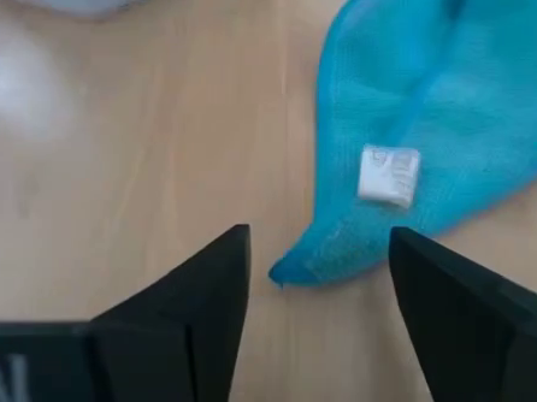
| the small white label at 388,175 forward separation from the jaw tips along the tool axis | 1.4 centimeters |
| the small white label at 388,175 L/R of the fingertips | right |
